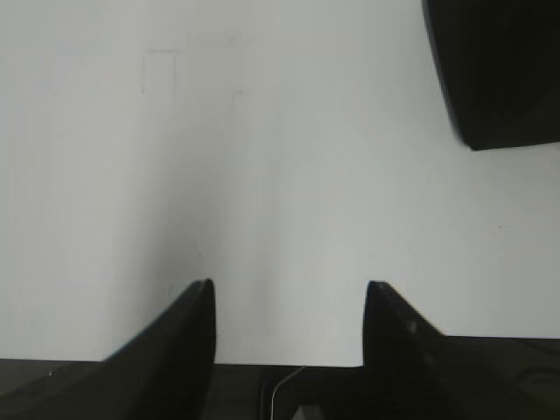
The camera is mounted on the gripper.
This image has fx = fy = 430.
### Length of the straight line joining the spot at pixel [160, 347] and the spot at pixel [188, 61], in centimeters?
34.2

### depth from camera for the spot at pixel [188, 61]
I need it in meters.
0.384

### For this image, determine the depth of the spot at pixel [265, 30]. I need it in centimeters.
38.9

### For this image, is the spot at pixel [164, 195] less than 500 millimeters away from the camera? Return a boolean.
True

